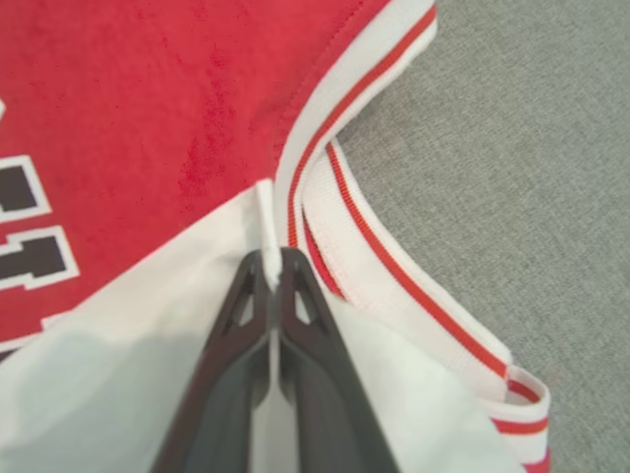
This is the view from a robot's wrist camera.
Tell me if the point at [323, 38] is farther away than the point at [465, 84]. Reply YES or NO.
NO
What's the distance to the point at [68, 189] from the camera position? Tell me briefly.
In camera coordinates, the point at [68, 189] has a depth of 3.6 inches.
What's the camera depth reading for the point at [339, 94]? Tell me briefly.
The range from the camera to the point at [339, 94] is 4.7 inches.
